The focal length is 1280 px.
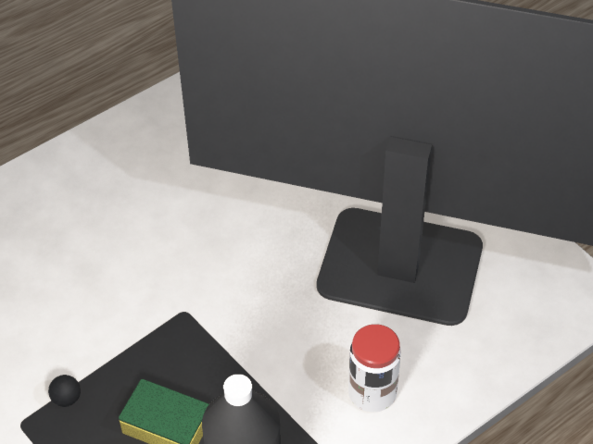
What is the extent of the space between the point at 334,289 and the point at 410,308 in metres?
0.111

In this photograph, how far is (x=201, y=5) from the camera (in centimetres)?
155.6

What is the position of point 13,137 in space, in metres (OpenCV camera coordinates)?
(-0.636, -0.190, 2.869)

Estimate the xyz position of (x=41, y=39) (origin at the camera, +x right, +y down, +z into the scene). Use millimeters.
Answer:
(-613, -439, 3067)

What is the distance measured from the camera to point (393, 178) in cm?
166.8

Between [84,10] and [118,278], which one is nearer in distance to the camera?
[118,278]

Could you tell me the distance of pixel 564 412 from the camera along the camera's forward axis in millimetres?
2418

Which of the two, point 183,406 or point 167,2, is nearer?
point 183,406

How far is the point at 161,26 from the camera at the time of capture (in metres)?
3.091

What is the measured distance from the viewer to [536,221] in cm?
169.8

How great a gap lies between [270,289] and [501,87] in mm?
495

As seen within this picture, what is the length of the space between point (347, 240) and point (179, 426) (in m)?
0.401

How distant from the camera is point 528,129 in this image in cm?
156.9

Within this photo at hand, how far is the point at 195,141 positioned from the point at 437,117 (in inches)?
14.00

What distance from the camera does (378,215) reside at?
1.909m

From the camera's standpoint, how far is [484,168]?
164.6cm

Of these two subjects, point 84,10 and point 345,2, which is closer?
point 345,2
